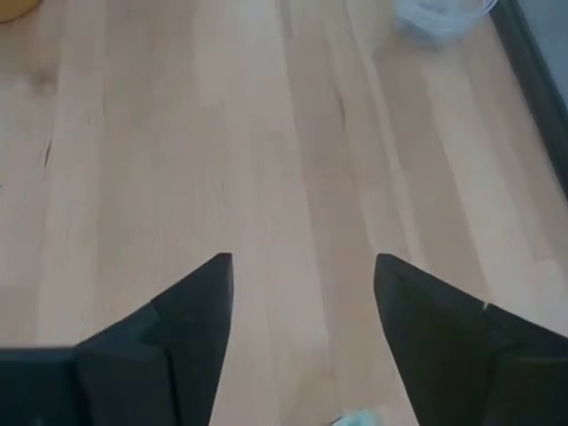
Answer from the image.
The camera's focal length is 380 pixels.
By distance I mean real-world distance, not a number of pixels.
(1) Measure the straight-line distance from pixel x=57, y=294 to pixel x=327, y=107.
Solution: roughly 30.1 centimetres
(2) distance camera pixel x=285, y=24
Solution: It's 42.0 centimetres away.
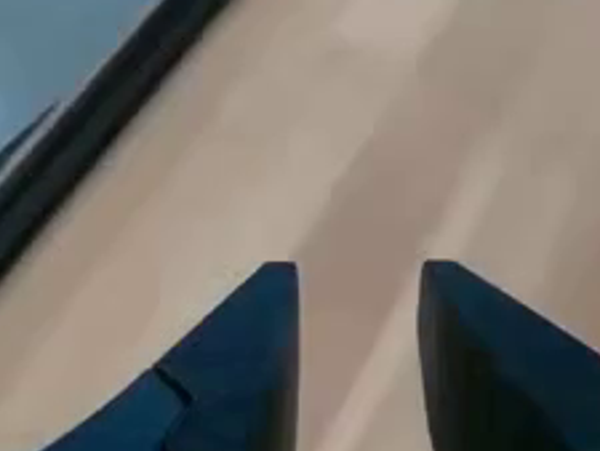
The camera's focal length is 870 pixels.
(3) Measure the straight-line distance from pixel x=76, y=12 to pixel x=108, y=414.
Solution: roughly 163.9 centimetres
(4) distance camera pixel x=412, y=94
Solution: It's 41.5 centimetres away.
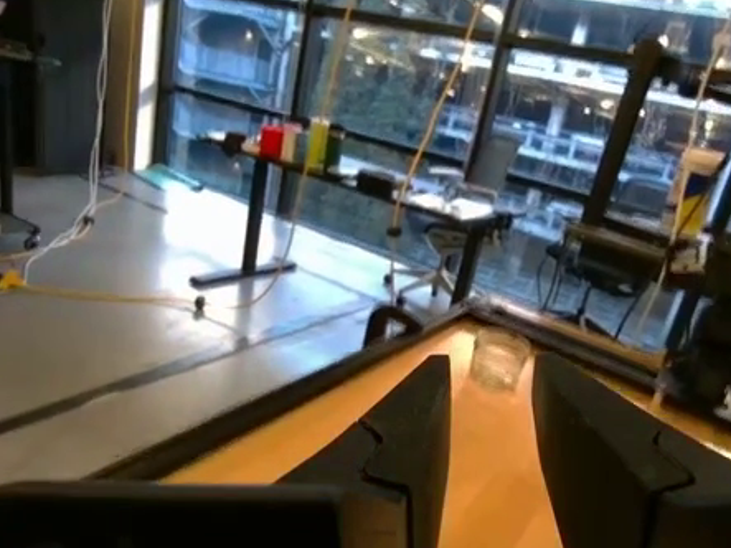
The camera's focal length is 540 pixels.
(5) Measure the straight-line distance from pixel x=505, y=251 to pixel x=144, y=132.
Solution: roughly 331.9 centimetres
(6) distance camera pixel x=395, y=132
Solution: It's 381.9 centimetres away.
